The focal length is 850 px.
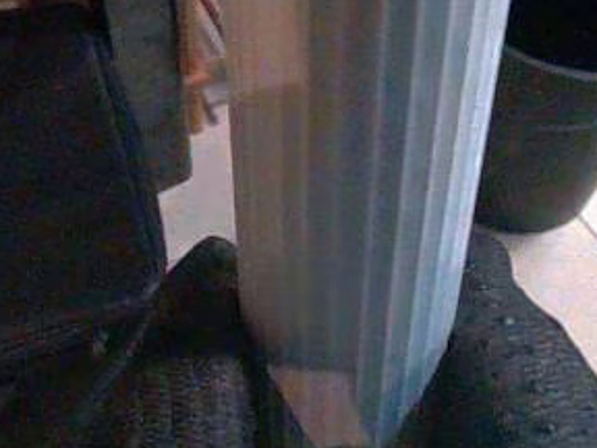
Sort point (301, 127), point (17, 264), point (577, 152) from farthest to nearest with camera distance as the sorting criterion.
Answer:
point (577, 152) → point (17, 264) → point (301, 127)

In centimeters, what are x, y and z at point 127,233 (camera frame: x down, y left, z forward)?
(0.7, 13.1, 63.9)

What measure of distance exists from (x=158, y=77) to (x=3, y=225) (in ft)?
0.867

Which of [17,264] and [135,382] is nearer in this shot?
[135,382]

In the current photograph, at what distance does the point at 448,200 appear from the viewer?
2.66 inches

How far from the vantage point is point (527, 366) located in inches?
2.86

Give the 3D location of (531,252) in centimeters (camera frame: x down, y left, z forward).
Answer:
(3.1, -26.0, 95.6)

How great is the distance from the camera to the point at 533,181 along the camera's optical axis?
88.8 centimetres

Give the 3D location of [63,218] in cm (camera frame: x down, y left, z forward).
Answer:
(-0.4, 18.4, 64.9)

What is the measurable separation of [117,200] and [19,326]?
12.6 cm

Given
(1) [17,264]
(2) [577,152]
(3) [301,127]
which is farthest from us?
(2) [577,152]

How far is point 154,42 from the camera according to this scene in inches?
31.78

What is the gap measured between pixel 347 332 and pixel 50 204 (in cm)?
61.9

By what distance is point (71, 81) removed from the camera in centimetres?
73.5

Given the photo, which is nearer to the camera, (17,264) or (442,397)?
(442,397)

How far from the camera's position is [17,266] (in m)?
0.622

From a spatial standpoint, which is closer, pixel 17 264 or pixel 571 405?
pixel 571 405

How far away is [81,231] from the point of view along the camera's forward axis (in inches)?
25.21

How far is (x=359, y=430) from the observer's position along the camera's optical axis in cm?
8.0

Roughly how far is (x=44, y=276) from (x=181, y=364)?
572 millimetres

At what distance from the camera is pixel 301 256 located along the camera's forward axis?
0.069 meters

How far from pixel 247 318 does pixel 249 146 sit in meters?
0.019
